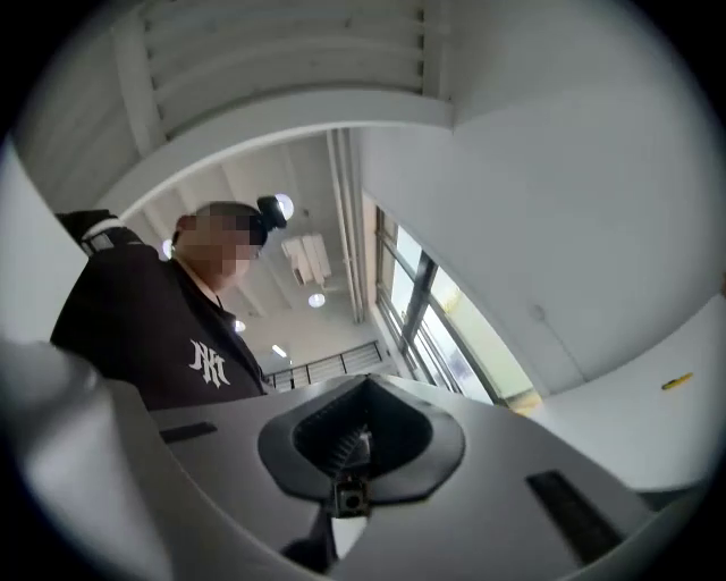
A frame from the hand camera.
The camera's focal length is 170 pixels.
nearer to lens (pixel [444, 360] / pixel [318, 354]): Pixel [444, 360].
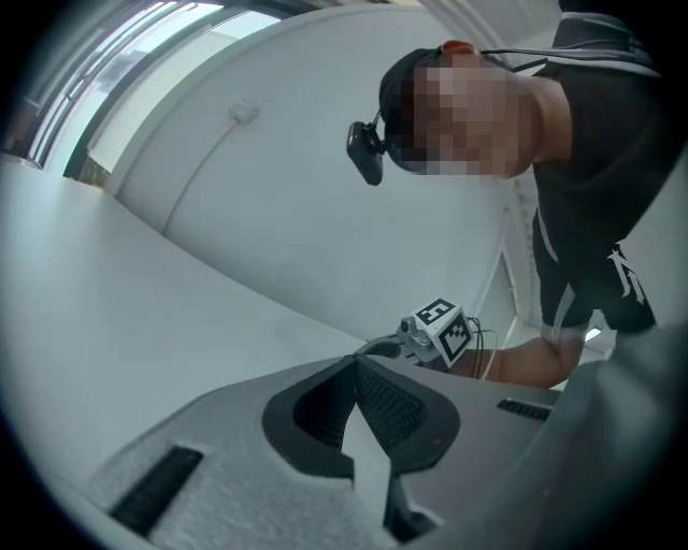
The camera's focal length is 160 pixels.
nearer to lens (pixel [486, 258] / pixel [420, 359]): Pixel [420, 359].
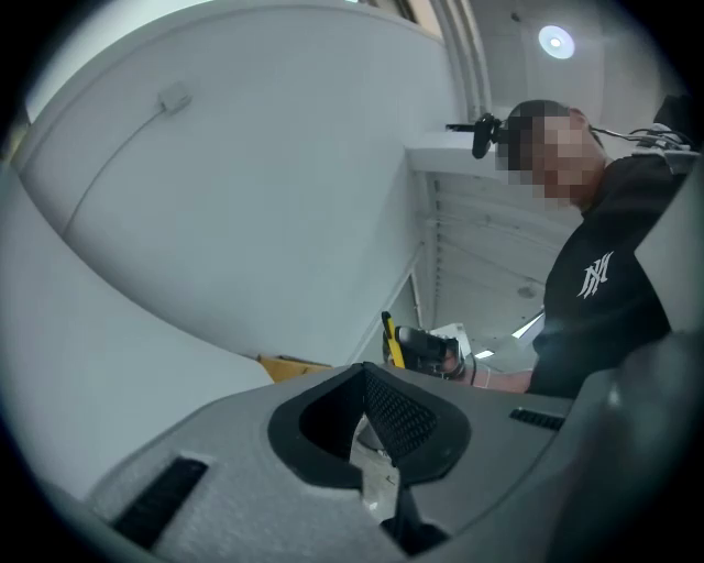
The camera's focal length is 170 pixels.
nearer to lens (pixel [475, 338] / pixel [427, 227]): Pixel [427, 227].
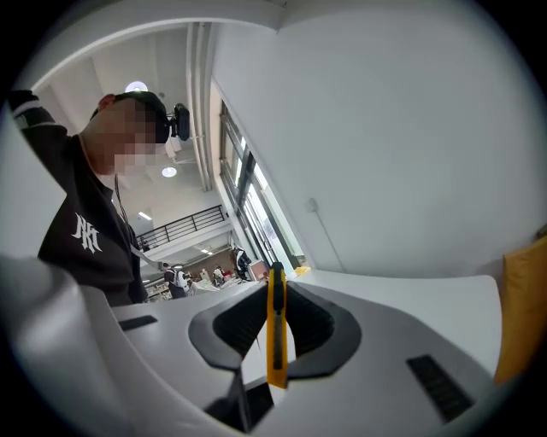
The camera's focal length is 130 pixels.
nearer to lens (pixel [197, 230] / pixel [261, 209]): Pixel [261, 209].
